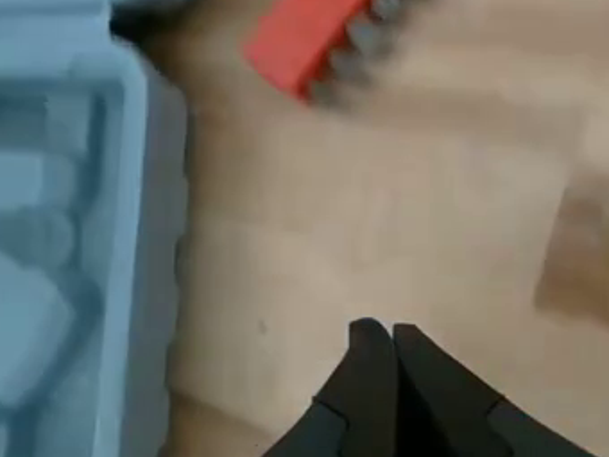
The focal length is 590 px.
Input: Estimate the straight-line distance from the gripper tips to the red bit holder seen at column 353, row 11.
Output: Close to 7.3 centimeters.
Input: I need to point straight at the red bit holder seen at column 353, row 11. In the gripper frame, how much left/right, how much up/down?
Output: Shift 0.8 centimeters to the left and 6.1 centimeters up.
